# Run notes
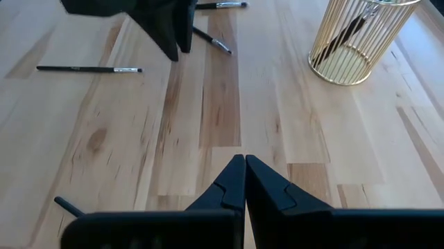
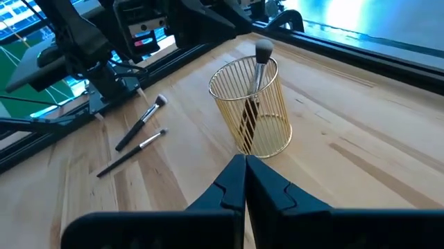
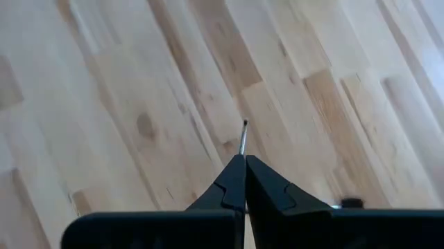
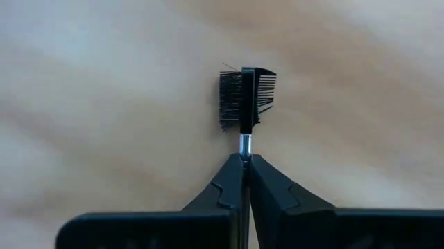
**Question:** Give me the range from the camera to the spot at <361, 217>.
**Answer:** roughly 3.5 centimetres

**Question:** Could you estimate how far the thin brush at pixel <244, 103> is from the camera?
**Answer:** roughly 9.7 centimetres

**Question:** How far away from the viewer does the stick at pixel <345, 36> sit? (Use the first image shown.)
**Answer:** roughly 23.3 centimetres

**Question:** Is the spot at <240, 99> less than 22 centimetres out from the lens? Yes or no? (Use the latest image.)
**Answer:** yes

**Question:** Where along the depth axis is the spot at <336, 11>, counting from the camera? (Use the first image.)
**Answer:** roughly 22.5 centimetres

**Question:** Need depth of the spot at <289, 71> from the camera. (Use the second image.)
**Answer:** roughly 39.8 centimetres

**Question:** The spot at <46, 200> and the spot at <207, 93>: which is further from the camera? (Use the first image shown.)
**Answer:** the spot at <207, 93>

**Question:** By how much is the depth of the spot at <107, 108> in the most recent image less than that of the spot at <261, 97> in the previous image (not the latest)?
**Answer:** 17.6 centimetres

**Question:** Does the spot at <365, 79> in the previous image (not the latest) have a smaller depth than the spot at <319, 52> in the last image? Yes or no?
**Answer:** no

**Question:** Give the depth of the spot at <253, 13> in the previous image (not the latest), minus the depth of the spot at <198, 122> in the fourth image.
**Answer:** 17.8 centimetres

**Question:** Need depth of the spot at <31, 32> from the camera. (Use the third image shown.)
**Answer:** roughly 27.3 centimetres

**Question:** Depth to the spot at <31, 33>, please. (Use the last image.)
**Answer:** roughly 9.4 centimetres

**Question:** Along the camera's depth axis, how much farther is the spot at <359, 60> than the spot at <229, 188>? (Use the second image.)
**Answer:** roughly 27.4 centimetres

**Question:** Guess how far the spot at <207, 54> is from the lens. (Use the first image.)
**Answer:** roughly 30.8 centimetres

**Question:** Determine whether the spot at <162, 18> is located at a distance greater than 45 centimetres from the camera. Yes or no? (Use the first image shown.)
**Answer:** no

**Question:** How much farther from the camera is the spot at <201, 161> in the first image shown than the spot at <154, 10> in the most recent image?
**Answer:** 12.9 centimetres

